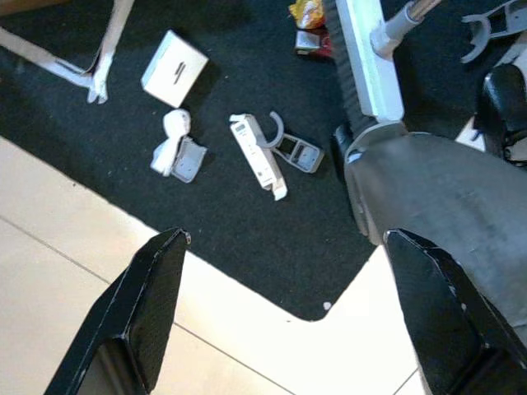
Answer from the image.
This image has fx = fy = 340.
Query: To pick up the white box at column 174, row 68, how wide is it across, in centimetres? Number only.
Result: 8
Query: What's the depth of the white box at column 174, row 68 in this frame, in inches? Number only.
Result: 22
